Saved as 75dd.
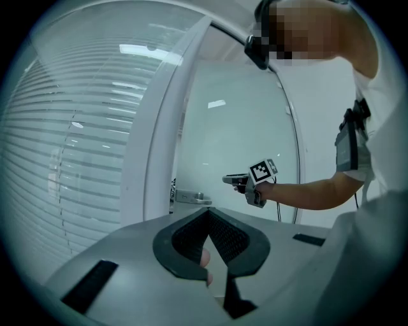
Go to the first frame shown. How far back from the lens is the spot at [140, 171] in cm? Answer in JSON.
{"answer_cm": 14.1}
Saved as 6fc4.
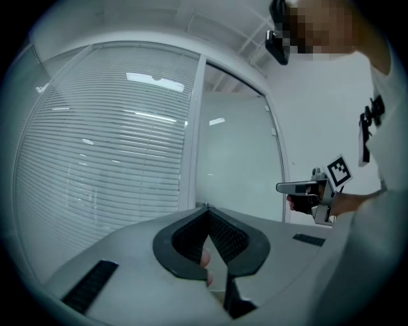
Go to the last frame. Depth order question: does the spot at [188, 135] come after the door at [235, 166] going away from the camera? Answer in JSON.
{"answer": false}
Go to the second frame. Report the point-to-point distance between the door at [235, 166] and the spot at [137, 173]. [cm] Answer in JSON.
{"answer_cm": 51.7}
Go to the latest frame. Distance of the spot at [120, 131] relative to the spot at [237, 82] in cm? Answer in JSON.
{"answer_cm": 116.0}
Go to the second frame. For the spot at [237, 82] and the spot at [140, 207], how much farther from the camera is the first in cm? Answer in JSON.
{"answer_cm": 53.3}
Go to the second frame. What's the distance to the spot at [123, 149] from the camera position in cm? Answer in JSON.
{"answer_cm": 33.4}
